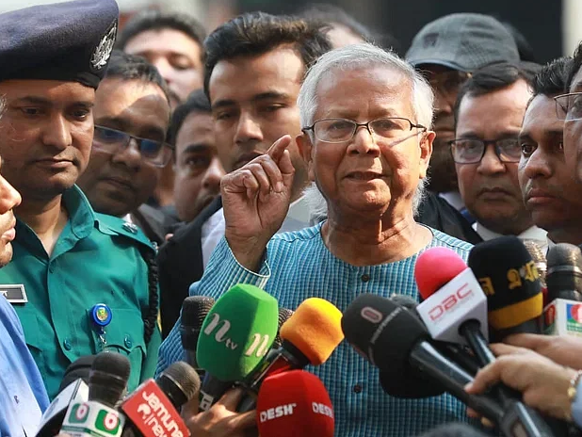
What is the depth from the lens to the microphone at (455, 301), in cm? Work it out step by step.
Edges: (448, 247), (448, 342)
True span across the line of sight ≈ 24.1 cm
Span in the image = 342 - 247 = 95 px
Focal length ≈ 1330 px
Distance = focal length · true span / span in the image = 1330 · 24.1 / 95 = 337.4 cm
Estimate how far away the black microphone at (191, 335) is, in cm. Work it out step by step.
Edges: (202, 296), (185, 361)
True span across the line of sight ≈ 20.0 cm
Span in the image = √((202 - 185)² + (361 - 296)²) = 67 px
Distance = focal length · true span / span in the image = 1330 · 20.0 / 67 = 397.0 cm
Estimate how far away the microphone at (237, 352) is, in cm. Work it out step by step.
Edges: (271, 295), (201, 404)
True span across the line of sight ≈ 35.5 cm
Span in the image = √((271 - 201)² + (404 - 295)²) = 130 px
Distance = focal length · true span / span in the image = 1330 · 35.5 / 130 = 363.2 cm
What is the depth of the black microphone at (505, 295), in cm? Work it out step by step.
Edges: (502, 236), (531, 333)
True span across the line of sight ≈ 25.9 cm
Span in the image = √((531 - 502)² + (333 - 236)²) = 101 px
Distance = focal length · true span / span in the image = 1330 · 25.9 / 101 = 341.1 cm
